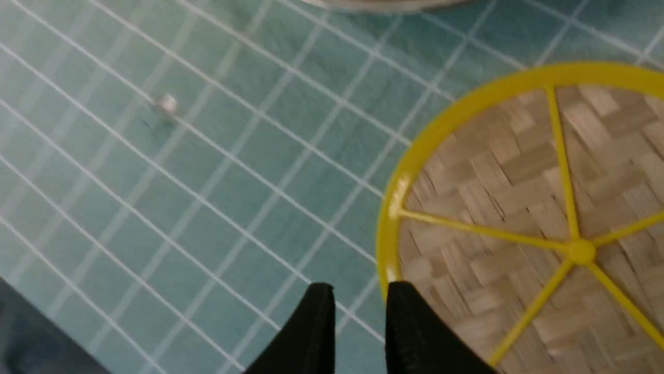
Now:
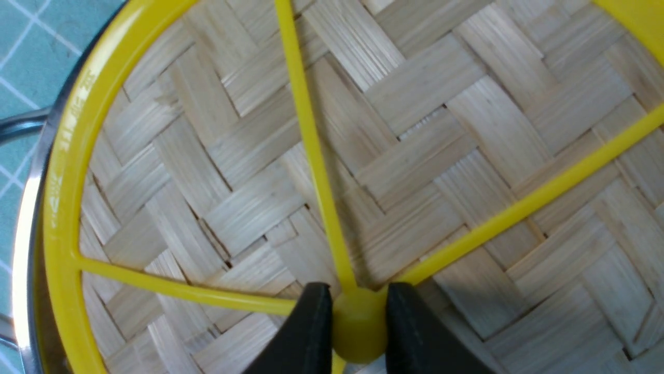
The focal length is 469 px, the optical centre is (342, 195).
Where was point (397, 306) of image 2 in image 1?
on the gripper
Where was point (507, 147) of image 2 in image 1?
out of view
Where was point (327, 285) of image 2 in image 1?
on the gripper
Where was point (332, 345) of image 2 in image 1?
on the gripper
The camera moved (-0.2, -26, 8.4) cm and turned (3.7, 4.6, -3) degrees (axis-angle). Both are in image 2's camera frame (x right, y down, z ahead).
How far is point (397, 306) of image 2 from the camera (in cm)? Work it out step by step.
In image 1: it moves with the camera, so can't triangulate
Depth ≈ 10.1 cm
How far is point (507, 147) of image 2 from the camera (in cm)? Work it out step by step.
In image 1: out of view, so can't triangulate
Depth ≈ 11.9 cm
